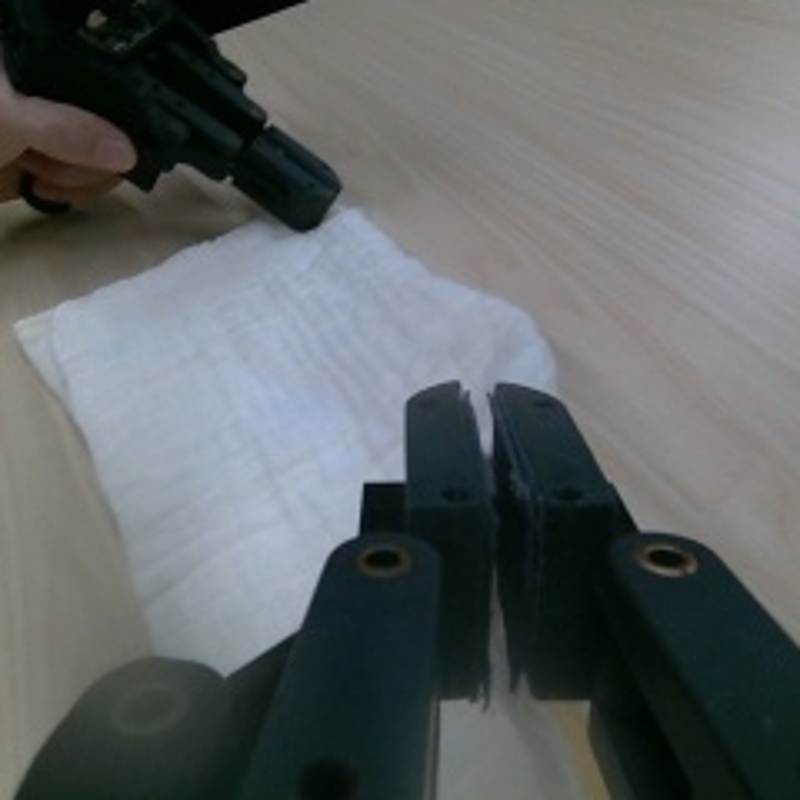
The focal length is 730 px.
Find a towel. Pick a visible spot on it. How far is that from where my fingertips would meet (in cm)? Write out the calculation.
Where the fingertips would meet: at (472, 441), depth ≈ 11.2 cm
Towel: at (261, 401), depth ≈ 25.2 cm
Ahead = object depth - fingertip depth = 25.2 - 11.2 = 14.0 cm
Right of the fingertips ≈ -6.2 cm
Down from the fingertips ≈ -0.6 cm
Total distance = sqrt(ahead^2 + right^2 + down^2) = sqrt(14.0^2 + (-6.2)^2 + (-0.6)^2) = 15.3 cm
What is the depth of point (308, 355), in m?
0.263
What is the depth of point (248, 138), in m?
0.305
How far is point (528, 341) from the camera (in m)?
0.246
